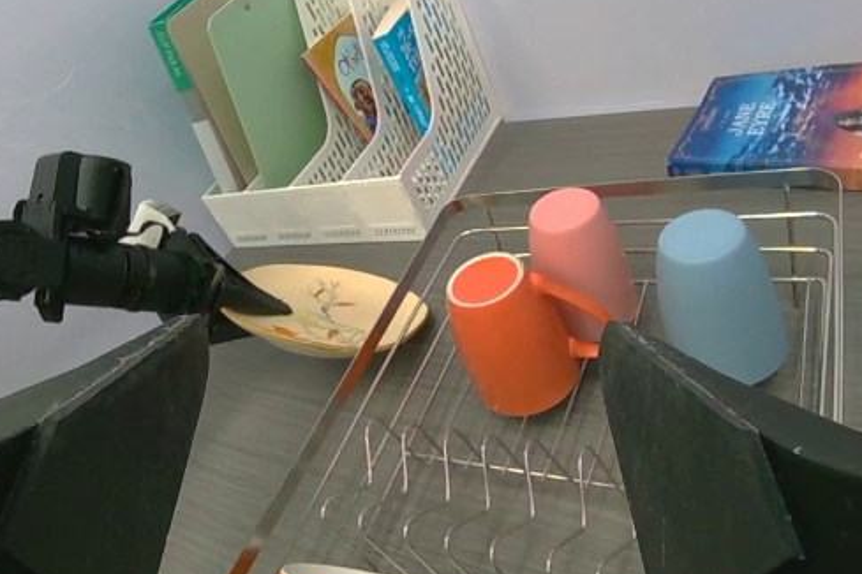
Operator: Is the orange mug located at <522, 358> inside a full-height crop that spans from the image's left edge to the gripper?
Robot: no
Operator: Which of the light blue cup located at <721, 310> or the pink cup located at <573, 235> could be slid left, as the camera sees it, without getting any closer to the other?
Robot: the pink cup
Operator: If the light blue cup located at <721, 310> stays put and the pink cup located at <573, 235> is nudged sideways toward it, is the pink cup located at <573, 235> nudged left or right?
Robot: right
